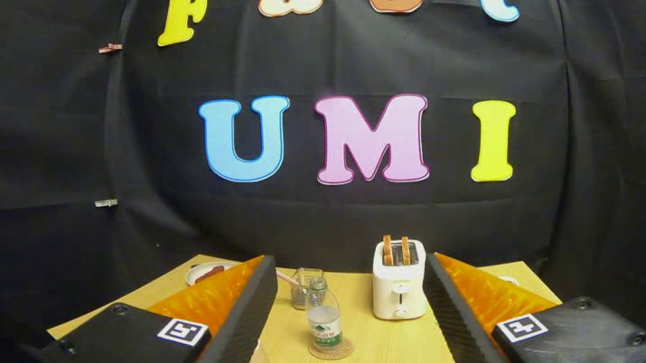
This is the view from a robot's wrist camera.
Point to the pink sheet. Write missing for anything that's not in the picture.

missing

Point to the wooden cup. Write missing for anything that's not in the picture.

missing

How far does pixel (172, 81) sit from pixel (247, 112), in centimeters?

around 35.3 centimetres

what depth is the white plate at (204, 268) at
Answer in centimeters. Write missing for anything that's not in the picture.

around 84.7 centimetres

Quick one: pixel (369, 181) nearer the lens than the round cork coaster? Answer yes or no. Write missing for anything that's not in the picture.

no

